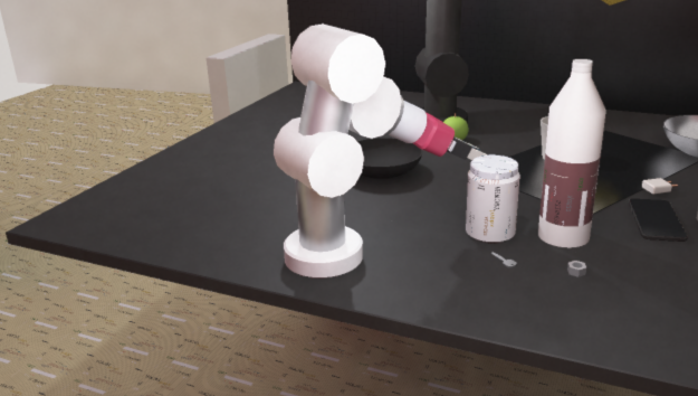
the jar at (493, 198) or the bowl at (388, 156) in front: the jar
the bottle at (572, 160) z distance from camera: 1.080 meters
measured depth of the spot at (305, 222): 1.078 meters
